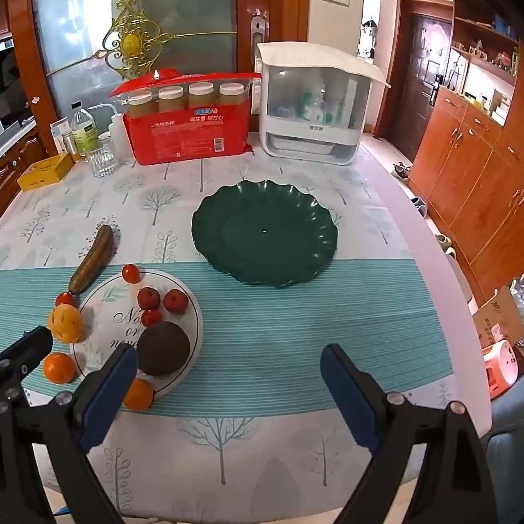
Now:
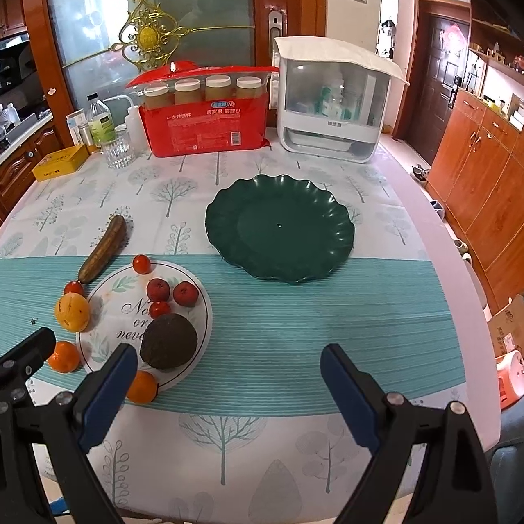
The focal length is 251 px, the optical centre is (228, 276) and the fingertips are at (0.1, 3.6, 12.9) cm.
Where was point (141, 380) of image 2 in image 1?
[138, 387]
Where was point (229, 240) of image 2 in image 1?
[215, 247]
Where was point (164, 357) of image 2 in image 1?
[158, 364]
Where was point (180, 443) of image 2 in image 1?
[179, 446]
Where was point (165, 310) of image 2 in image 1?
[157, 318]
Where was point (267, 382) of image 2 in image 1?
[259, 383]
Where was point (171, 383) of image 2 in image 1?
[166, 389]
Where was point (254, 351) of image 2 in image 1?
[244, 354]
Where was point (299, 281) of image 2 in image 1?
[285, 285]
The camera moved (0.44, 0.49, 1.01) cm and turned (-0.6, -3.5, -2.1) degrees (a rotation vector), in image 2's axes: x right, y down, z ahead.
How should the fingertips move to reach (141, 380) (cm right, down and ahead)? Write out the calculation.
Match in image 1: (138, 387)
Lens distortion: too large to triangulate
Depth by eye ≈ 25.0 cm
Right of the camera ≈ -9.6 cm
Down from the camera ≈ 11.6 cm
From the fingertips = (right, down, depth) - fingertips = (-9.6, 11.6, 25.0) - (0.1, 3.6, 12.9) = (-9.7, 8.0, 12.1) cm
Between the fingers? no
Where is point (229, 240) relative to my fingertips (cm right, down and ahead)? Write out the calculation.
Match in image 1: (215, 247)
Lens distortion: small
Corrected for the turn = (215, 247) rotated by (0.6, 3.5, 2.1) degrees = (231, 244)
Disparity in y = 244 - 240 = 4 px, too small to triangulate
Depth by eye ≈ 37.9 cm
Right of the camera = (x - centre x) * depth / focal length = (229 - 228) * 37.9 / 251 = 0.2 cm
Down from the camera = (y - centre y) * depth / focal length = (240 - 276) * 37.9 / 251 = -5.4 cm
From the fingertips = (right, down, depth) - fingertips = (0.2, -5.4, 37.9) - (0.1, 3.6, 12.9) = (0.1, -9.0, 25.0) cm
Between the fingers? no
